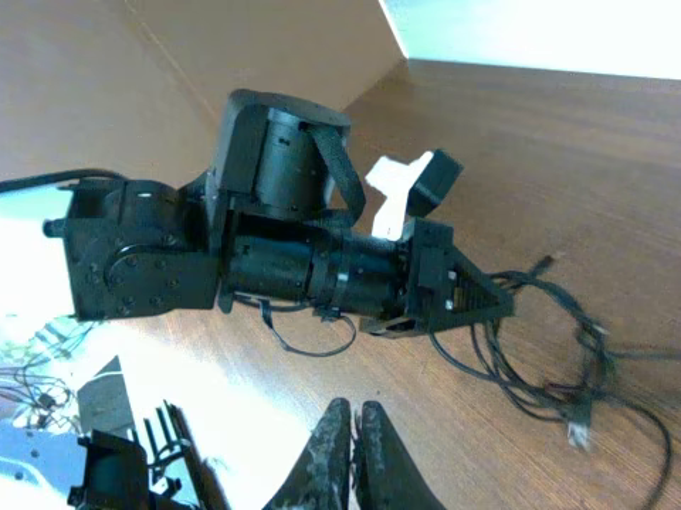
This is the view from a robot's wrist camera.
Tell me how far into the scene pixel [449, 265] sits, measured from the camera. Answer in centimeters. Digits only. 30.5
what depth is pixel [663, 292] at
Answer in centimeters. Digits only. 39.6
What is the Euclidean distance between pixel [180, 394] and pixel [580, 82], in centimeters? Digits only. 71.7
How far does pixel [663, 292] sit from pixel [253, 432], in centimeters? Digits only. 43.9
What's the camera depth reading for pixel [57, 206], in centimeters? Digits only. 23.5
